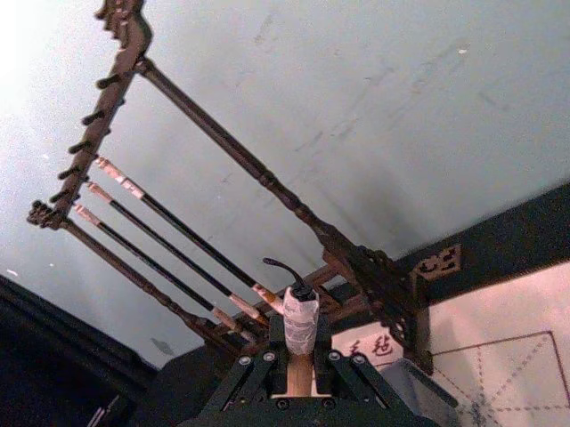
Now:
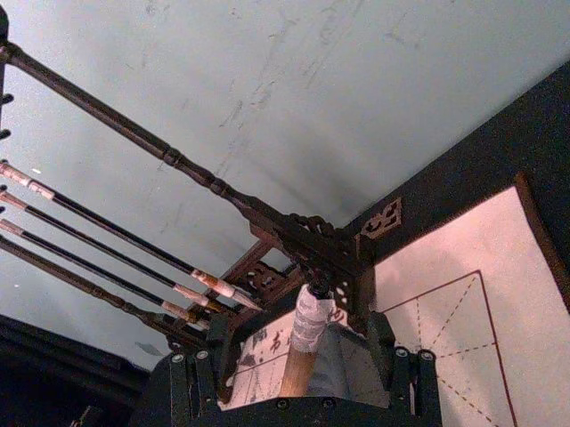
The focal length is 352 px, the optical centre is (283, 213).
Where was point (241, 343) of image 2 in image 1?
hidden
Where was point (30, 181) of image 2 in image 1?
[125, 178]
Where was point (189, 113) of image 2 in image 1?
[268, 134]
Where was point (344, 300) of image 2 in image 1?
[402, 335]
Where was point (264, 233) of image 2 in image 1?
[336, 261]
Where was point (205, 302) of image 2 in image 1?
[256, 315]
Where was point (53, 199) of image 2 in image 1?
[142, 199]
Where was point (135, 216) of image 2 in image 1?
[188, 219]
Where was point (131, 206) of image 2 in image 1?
[186, 210]
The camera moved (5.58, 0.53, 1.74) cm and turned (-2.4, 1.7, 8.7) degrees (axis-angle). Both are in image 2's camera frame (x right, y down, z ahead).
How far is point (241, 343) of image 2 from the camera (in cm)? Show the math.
Same point in image 1: hidden, so can't triangulate
Estimated depth ~ 48.6 cm
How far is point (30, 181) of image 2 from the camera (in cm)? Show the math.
Same point in image 1: (125, 178)
Lens distortion: small
Corrected for the turn = (125, 178) rotated by (2.4, -1.7, -8.7) degrees = (107, 188)
Disparity in x = 107 - 30 = 77 px
Pixels from centre = 107 - 283 = -176 px
Depth = (focal length * move right - pixels from centre * move ahead) / disparity = (352 * 5.58 - (-176) * 1.74) / 77 = (1964.16 - (-306.24)) / 77 = 2270.4 / 77 = 29.5 cm
